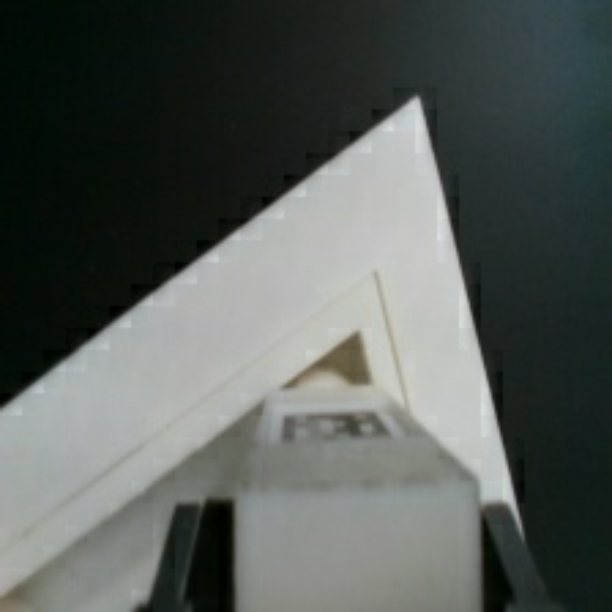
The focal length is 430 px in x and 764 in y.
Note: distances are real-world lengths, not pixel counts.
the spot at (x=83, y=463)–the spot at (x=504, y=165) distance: 13.8cm
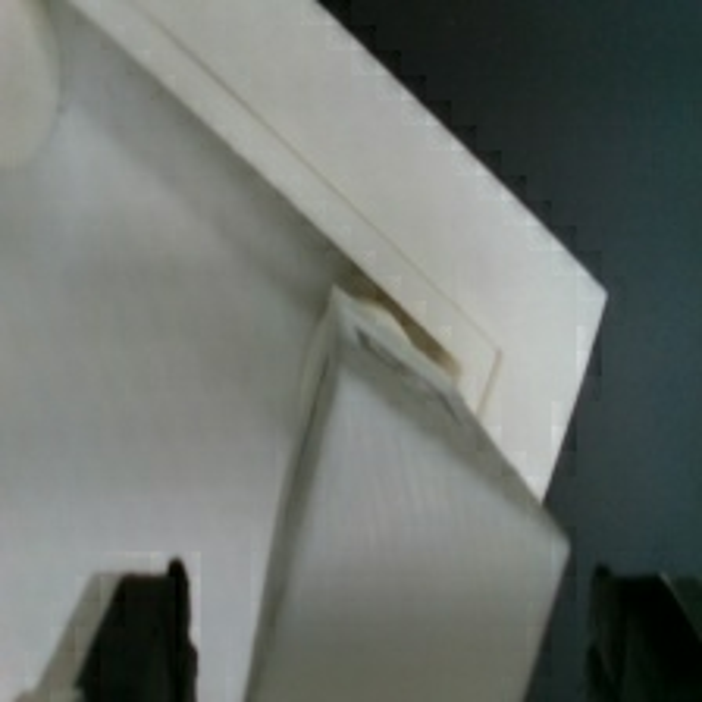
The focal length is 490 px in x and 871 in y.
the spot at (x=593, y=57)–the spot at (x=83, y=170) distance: 15.2cm
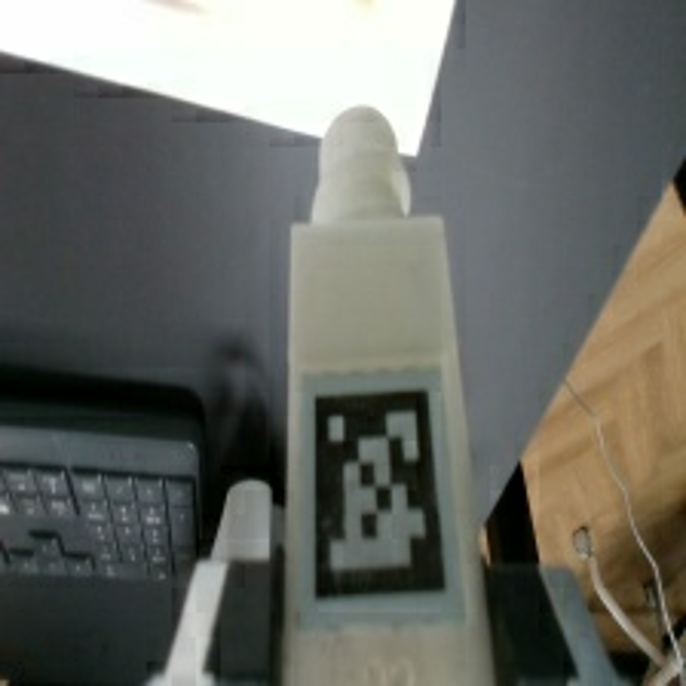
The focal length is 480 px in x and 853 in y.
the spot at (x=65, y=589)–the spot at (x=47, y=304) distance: 21.4cm
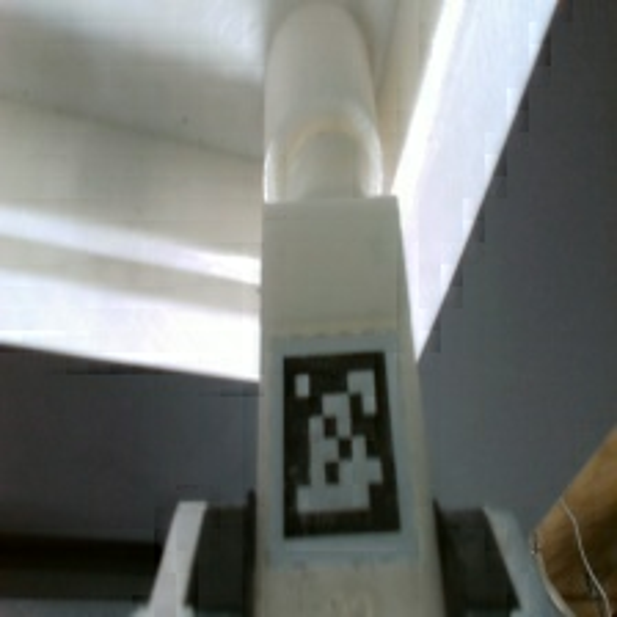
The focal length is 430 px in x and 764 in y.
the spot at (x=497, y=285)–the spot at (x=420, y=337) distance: 5.5cm
